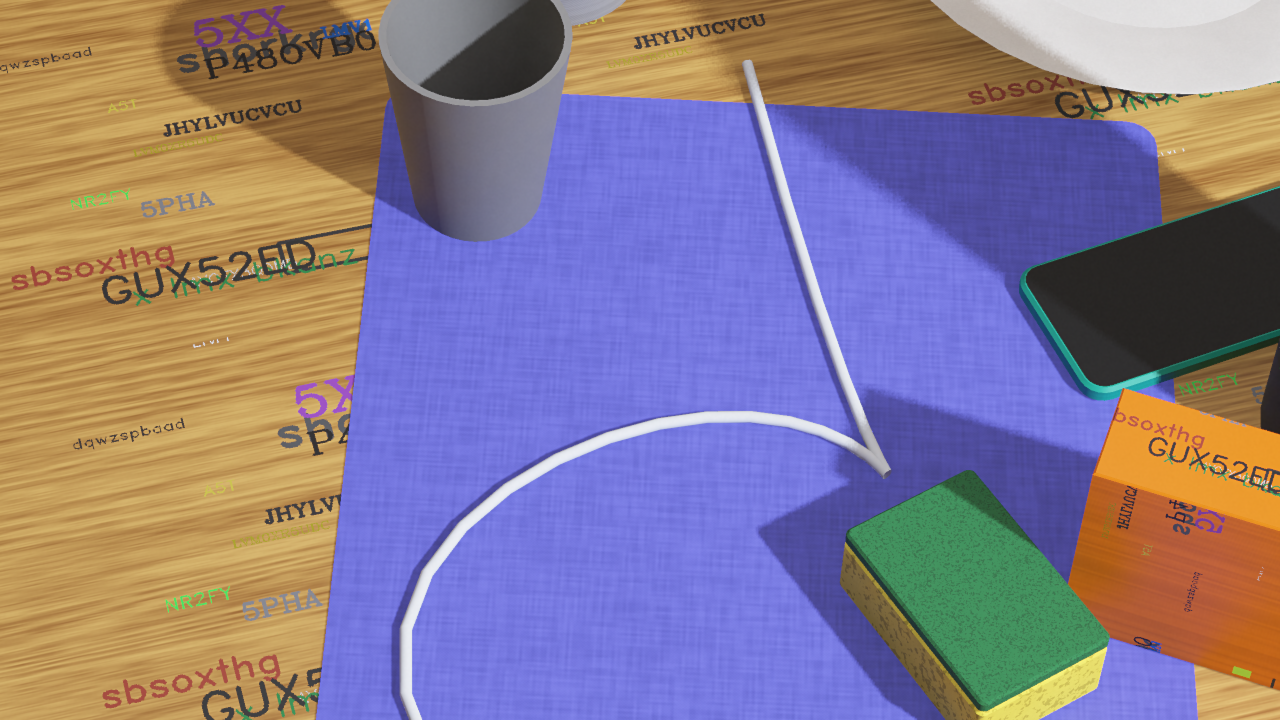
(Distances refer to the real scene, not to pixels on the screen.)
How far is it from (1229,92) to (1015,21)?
0.310 feet

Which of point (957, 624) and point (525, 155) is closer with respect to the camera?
point (957, 624)

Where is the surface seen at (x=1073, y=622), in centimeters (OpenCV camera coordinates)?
(15.6, 9.4, 123.9)

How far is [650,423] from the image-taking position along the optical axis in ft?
4.35

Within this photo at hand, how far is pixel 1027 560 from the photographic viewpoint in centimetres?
125.5

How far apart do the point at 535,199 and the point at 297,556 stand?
0.19 m

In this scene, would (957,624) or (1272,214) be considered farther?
(1272,214)

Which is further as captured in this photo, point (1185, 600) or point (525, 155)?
point (525, 155)

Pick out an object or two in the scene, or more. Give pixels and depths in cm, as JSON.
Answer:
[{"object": "cup", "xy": [476, 142], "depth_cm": 132.5}]

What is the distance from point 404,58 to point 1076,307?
0.28 meters

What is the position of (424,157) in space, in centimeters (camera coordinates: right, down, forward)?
(-8.4, -7.9, 134.6)

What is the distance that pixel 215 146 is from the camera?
141.3 cm

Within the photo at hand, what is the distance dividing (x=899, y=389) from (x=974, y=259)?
0.07 metres

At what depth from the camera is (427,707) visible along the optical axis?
1249 millimetres

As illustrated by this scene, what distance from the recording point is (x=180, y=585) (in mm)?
1280

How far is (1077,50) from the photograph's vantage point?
144.2 cm

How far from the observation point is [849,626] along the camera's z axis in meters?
1.28

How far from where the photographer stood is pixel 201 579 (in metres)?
1.28
